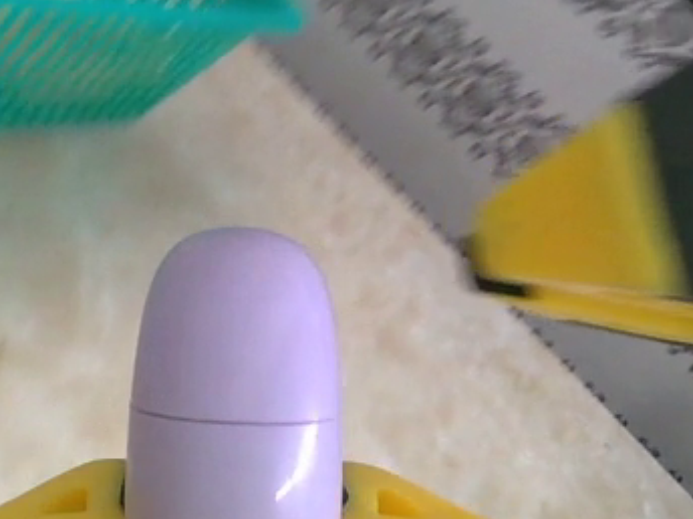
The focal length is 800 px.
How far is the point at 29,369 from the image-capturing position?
0.912 ft

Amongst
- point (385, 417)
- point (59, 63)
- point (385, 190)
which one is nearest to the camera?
point (59, 63)

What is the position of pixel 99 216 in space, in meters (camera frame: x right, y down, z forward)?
(-0.115, -0.020, 0.359)

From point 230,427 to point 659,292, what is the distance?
0.324 feet

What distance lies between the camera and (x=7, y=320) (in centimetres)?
28.5

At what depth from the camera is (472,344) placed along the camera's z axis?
20.81 inches

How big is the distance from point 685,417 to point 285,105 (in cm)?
39.9

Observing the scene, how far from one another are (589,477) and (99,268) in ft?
1.108

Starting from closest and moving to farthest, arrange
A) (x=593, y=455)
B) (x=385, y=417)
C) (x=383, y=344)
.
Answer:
(x=385, y=417)
(x=383, y=344)
(x=593, y=455)

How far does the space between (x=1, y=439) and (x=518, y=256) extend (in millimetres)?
184

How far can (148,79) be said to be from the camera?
1.227 ft

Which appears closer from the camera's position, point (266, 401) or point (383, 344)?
point (266, 401)

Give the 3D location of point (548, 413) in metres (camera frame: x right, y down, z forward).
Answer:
(0.128, 0.098, 0.539)

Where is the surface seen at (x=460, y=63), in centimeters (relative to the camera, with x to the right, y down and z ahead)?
(9.0, -15.8, 65.0)

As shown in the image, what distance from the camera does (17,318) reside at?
0.288 metres

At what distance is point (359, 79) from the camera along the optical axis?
68.2 centimetres

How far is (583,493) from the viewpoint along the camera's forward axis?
0.500 metres

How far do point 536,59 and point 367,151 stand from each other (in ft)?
0.513

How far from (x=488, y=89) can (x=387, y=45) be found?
90 mm

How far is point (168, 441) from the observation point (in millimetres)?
68

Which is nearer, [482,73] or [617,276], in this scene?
[617,276]

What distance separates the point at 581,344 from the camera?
68.3cm

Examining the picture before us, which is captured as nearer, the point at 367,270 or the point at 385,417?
the point at 385,417
